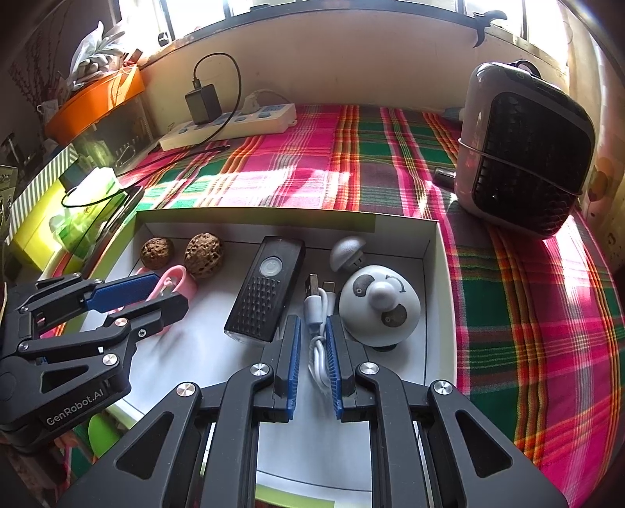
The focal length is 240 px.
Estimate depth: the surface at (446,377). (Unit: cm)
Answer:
8.0 cm
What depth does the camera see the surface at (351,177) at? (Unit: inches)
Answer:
8.5 in
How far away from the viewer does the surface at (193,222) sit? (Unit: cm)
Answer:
16.9 cm
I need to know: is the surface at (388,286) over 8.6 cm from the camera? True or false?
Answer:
True
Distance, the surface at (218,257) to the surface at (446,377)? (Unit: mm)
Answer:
146 mm
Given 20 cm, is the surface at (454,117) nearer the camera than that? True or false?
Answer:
False
